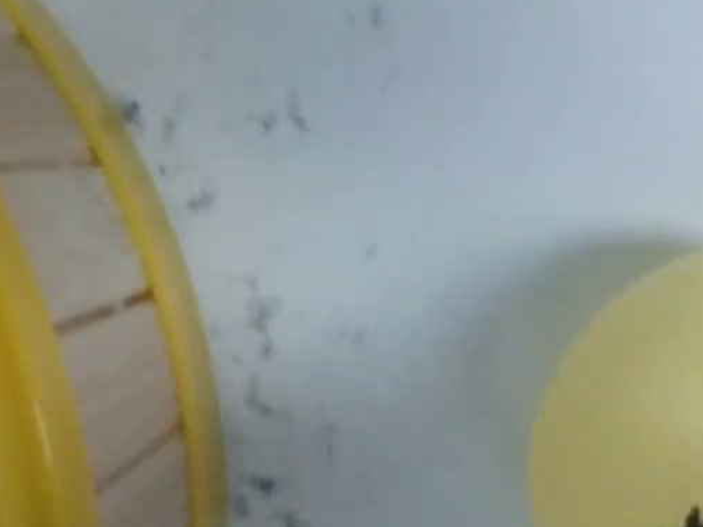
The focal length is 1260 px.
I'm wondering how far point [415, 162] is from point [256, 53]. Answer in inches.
Estimated: 1.1 inches.
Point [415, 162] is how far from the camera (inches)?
About 6.9 inches.
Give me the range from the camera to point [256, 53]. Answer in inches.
It's about 7.1 inches away.
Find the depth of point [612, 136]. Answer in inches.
The camera is 6.8 inches from point [612, 136].
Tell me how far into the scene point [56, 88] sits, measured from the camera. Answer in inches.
Close to 6.5 inches.
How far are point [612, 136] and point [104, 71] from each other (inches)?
2.8 inches
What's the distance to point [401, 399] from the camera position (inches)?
Estimated at 7.0 inches.
